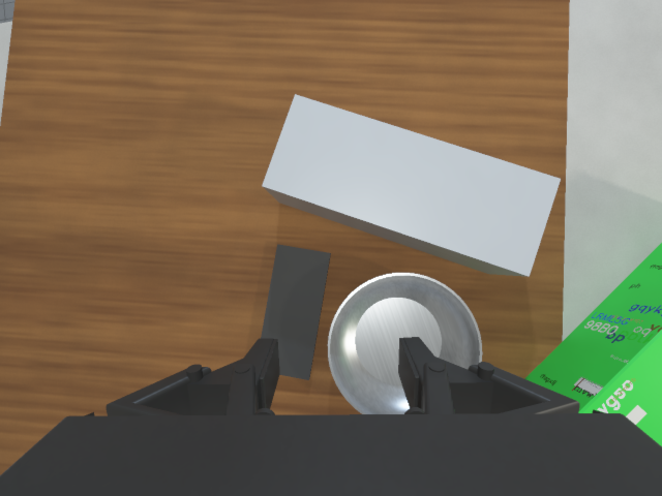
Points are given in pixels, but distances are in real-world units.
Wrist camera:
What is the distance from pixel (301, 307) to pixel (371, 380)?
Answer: 2.3 in.
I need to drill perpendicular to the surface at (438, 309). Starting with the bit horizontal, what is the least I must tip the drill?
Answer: 58 degrees.
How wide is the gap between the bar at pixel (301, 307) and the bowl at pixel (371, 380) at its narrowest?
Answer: 0.5 in.
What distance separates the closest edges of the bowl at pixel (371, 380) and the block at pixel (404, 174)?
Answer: 0.6 in.
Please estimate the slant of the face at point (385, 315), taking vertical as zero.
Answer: 90 degrees.
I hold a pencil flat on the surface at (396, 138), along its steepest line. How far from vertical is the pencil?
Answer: 90 degrees.
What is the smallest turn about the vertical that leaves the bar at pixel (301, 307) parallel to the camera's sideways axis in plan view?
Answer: 80 degrees.
